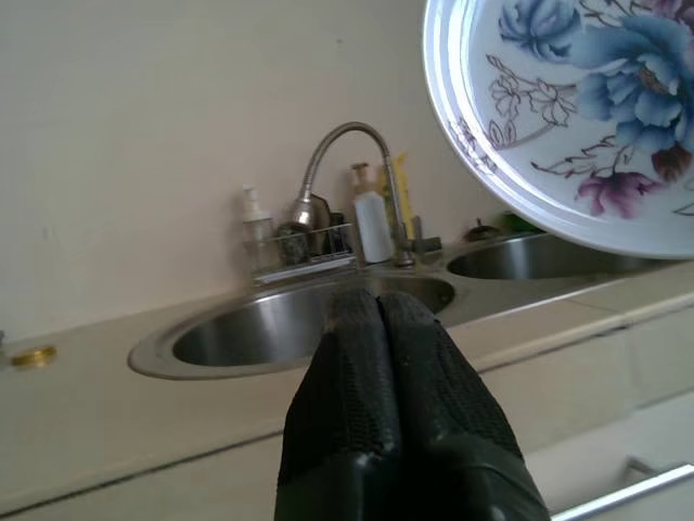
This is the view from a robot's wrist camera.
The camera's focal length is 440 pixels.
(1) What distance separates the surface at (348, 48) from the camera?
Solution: 0.832 m, roughly.
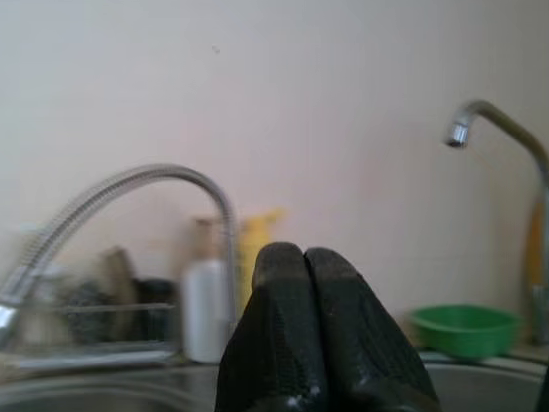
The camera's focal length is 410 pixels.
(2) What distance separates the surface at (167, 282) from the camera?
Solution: 0.545 m, roughly.
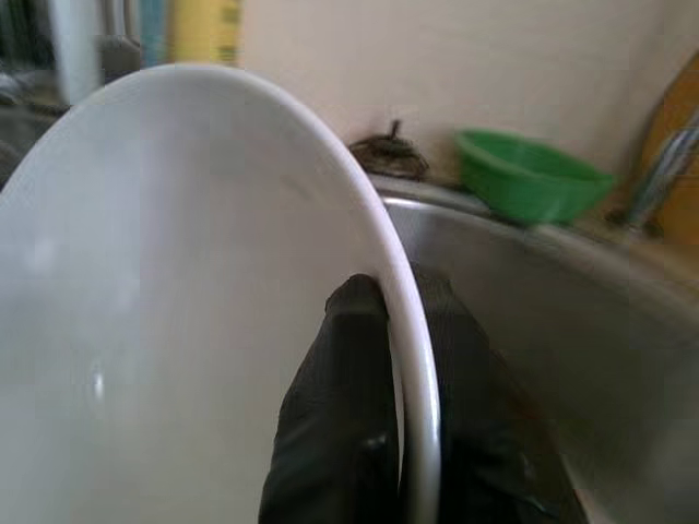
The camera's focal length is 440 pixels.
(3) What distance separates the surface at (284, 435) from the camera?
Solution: 0.062 m, roughly.
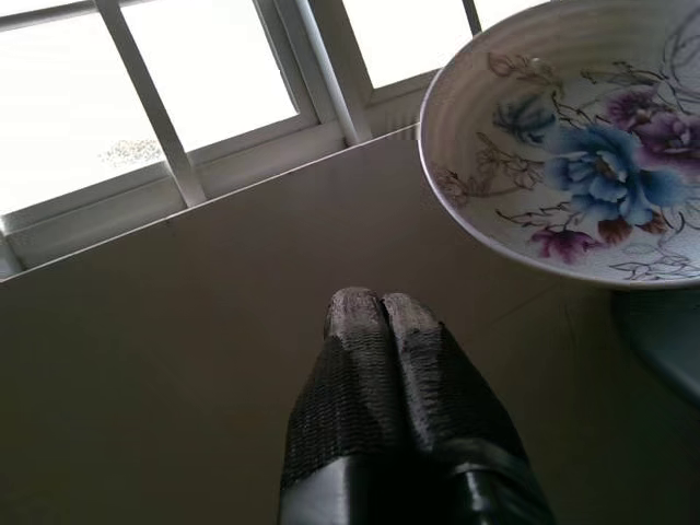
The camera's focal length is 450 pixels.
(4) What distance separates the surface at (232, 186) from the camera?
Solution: 0.460 m, roughly.
